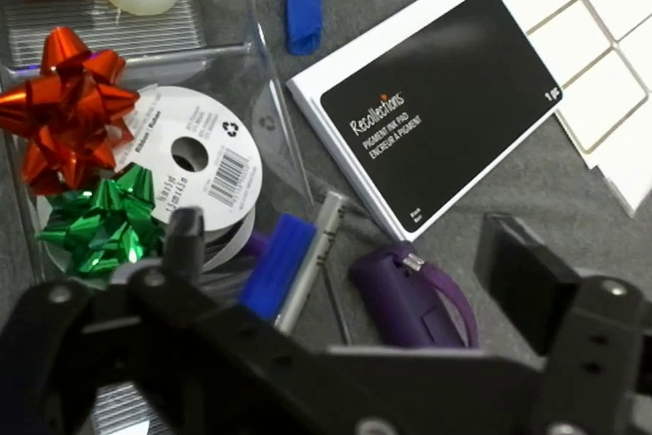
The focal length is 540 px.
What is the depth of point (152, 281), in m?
0.11
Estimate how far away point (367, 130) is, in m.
0.33
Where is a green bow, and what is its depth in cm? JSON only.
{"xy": [107, 224], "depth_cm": 21.9}
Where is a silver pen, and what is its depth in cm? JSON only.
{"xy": [309, 262], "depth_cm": 22.9}
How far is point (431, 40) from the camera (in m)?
0.36
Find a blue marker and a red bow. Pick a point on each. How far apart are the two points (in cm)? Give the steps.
Blue marker: pixel (278, 266), depth ≈ 22.6 cm
Red bow: pixel (71, 110), depth ≈ 21.2 cm
Offset across the image ≈ 10.5 cm
Depth offset = 22.6 - 21.2 = 1.4 cm
Total distance = √(offset across the image² + depth offset²) = √(10.5² + 1.4²) = 10.6 cm
